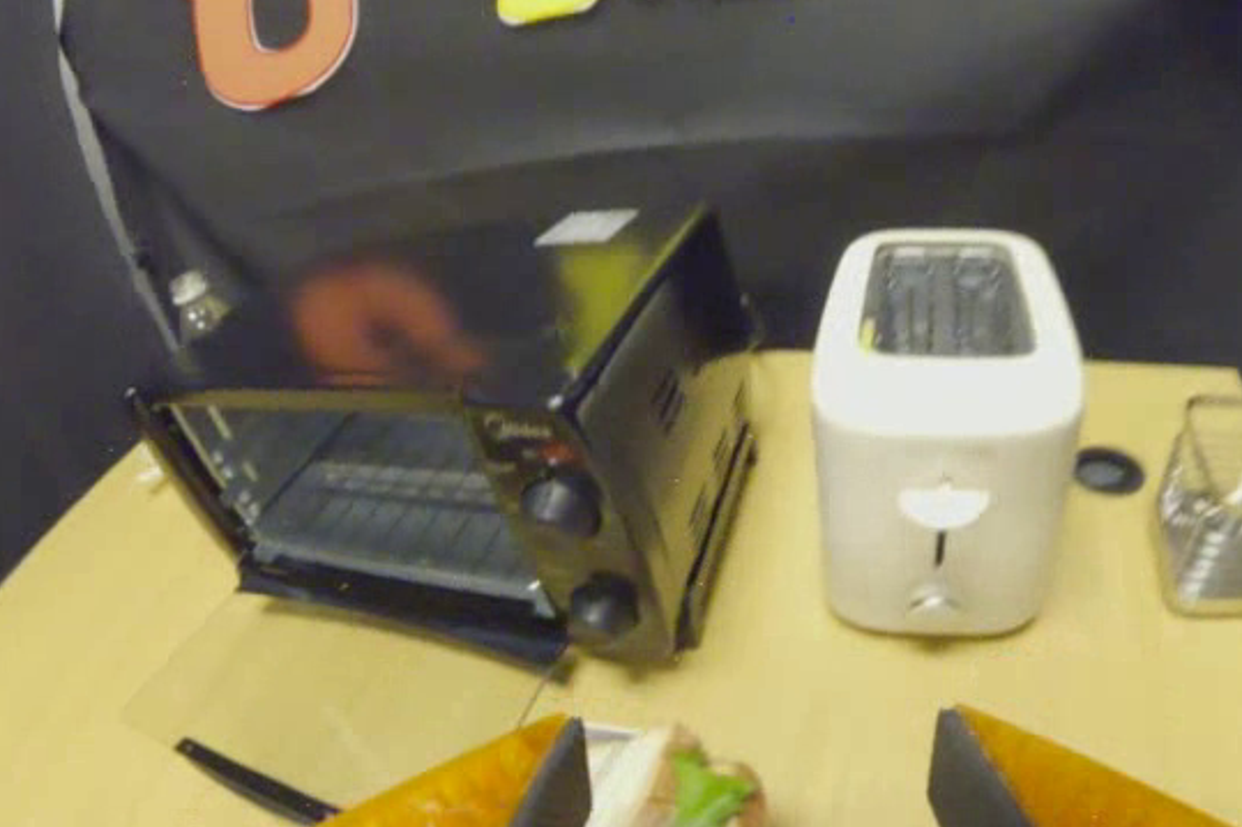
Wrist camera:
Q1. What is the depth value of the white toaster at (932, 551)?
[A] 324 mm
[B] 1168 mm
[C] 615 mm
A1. [A]

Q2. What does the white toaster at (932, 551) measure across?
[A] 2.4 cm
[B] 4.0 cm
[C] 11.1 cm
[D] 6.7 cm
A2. [C]

